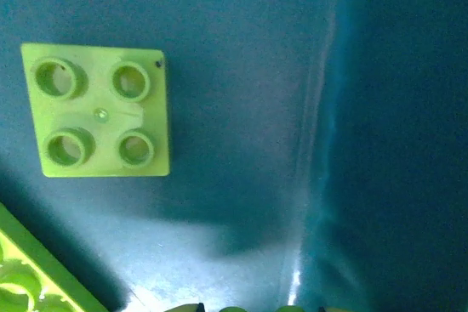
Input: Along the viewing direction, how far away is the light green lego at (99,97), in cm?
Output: The camera is 8.1 centimeters from the light green lego at (99,97).
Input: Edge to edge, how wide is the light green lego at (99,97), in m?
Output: About 0.032 meters across.
